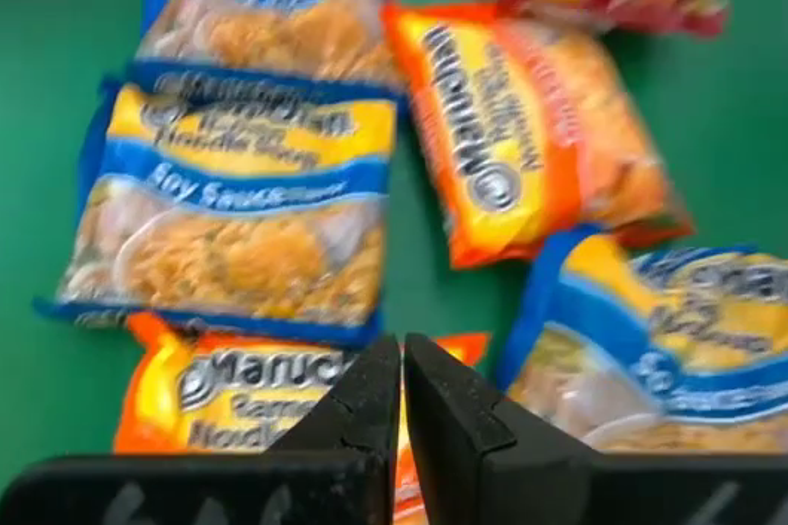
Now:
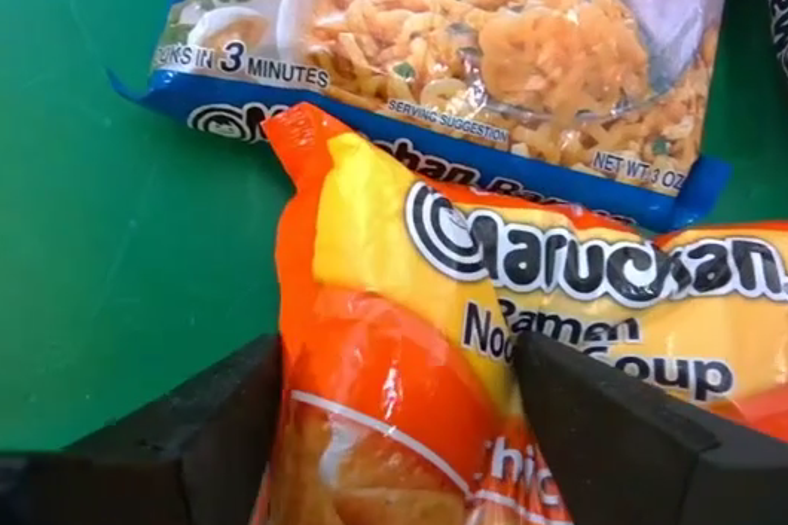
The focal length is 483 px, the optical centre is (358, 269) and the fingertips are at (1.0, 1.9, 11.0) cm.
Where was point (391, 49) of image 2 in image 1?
[175, 274]
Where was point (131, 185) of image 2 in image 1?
[55, 358]
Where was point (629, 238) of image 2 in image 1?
[323, 352]
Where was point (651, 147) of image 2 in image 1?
[338, 300]
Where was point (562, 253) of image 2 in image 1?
[283, 364]
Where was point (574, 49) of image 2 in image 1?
[278, 257]
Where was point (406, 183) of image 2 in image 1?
[183, 360]
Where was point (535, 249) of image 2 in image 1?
[262, 365]
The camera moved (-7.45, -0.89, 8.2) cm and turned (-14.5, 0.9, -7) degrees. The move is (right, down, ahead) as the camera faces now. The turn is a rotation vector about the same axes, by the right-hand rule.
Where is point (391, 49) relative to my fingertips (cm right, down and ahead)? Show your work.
Same point in image 1: (175, 274)
Lens distortion: small
Without the rotation = (175, 274) rotated by (14.5, -0.9, 7) degrees = (168, 125)
Shift in x = 168 − 391 = -223 px
Pixels from centre = 168 − 358 = -190 px
Depth = (focal length × move right − pixels from centre × move ahead) ÷ shift = (483 × (-7.45) − (-190) × 8.2) ÷ (-223) = (-3598.35 − (-1558)) ÷ (-223) = -2040.35 ÷ (-223) = 9.1 cm
Right of the camera = (x − centre x) × depth ÷ focal length = (391 − 358) × 9.1 ÷ 483 = 0.6 cm
Down from the camera = (y − centre y) × depth ÷ focal length = (49 − 269) × 9.1 ÷ 483 = -4.1 cm
From the fingertips = (right, down, depth) − fingertips = (0.6, -4.1, 9.1) − (1.0, 1.9, 11.0) = (-0.4, -6.0, -1.9) cm
Between the fingers? no
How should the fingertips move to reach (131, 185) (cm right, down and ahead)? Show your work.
Same point in image 1: (55, 358)
Lens distortion: small
Without the rotation = (55, 358) rotated by (14.5, -0.9, 7) degrees = (45, 197)
Shift in x = 45 − 131 = -86 px
Pixels from centre = 45 − 358 = -313 px
Depth = (focal length × move right − pixels from centre × move ahead) ÷ shift = (483 × (-7.45) − (-313) × 8.2) ÷ (-86) = (-3598.35 − (-2566.6)) ÷ (-86) = -1031.75 ÷ (-86) = 12.0 cm
Right of the camera = (x − centre x) × depth ÷ focal length = (131 − 358) × 12.0 ÷ 483 = -5.6 cm
Down from the camera = (y − centre y) × depth ÷ focal length = (185 − 269) × 12.0 ÷ 483 = -2.1 cm
From the fingertips = (right, down, depth) − fingertips = (-5.6, -2.1, 12.0) − (1.0, 1.9, 11.0) = (-6.6, -4.0, 1.0) cm
Between the fingers? no
